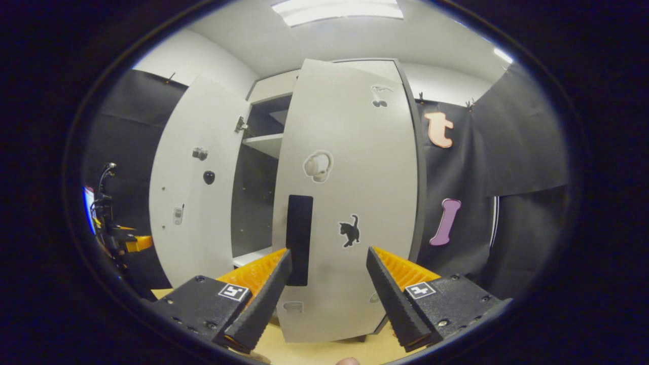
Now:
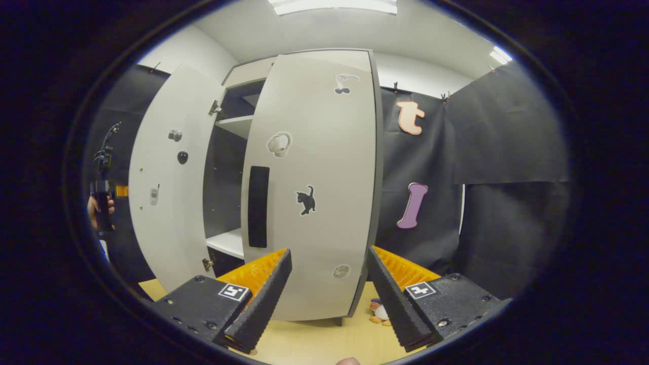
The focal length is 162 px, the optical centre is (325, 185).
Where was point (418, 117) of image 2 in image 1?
[447, 129]
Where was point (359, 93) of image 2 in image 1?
[394, 105]
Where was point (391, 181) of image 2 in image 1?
[428, 199]
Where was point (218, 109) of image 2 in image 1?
[244, 126]
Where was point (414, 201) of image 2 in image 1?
[447, 217]
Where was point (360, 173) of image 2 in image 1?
[404, 196]
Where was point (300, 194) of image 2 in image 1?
[343, 225]
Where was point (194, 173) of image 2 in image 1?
[222, 193]
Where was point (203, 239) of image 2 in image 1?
[230, 259]
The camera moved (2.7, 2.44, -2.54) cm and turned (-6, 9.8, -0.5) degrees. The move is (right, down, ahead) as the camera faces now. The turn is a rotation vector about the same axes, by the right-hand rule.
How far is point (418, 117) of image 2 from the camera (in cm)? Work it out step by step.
In image 1: (447, 129)
Lens distortion: too large to triangulate
Estimated depth ≈ 84.4 cm
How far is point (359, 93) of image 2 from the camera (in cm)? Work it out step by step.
In image 1: (394, 105)
Lens distortion: too large to triangulate
Estimated depth ≈ 33.5 cm
